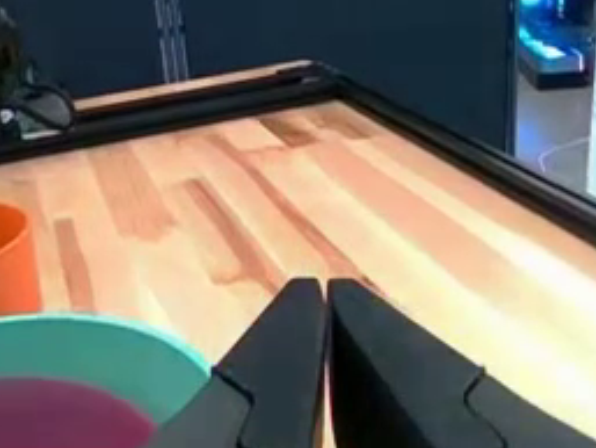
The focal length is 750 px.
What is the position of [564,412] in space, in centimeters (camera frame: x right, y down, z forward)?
(11.8, 8.3, 34.4)

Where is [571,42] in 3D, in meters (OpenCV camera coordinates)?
(1.262, -0.840, 3.504)

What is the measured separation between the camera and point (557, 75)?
348.5cm

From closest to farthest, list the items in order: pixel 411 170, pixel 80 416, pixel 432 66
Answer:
pixel 80 416 < pixel 411 170 < pixel 432 66

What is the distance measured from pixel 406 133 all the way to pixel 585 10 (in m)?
3.185

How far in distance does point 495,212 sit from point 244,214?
180 mm

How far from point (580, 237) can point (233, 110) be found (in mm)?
408

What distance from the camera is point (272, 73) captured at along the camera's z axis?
871mm

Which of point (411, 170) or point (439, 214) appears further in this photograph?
point (411, 170)

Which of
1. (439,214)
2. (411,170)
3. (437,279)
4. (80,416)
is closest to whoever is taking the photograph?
(80,416)

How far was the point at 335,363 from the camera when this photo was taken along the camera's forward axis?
92mm

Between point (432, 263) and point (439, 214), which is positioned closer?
point (432, 263)

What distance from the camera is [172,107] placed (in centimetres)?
78.6

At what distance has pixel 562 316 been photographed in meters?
0.410

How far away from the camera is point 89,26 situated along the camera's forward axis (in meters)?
1.529

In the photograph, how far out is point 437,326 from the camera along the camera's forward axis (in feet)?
1.347

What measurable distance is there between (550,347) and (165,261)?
250mm

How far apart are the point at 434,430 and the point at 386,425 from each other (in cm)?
1.1

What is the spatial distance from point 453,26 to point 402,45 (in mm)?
131

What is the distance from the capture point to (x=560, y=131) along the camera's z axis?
9.638 feet

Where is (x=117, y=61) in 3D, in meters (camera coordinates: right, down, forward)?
(-0.386, -0.346, 1.572)

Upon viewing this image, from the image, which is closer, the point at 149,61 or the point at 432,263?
the point at 432,263

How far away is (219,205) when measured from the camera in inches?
22.85
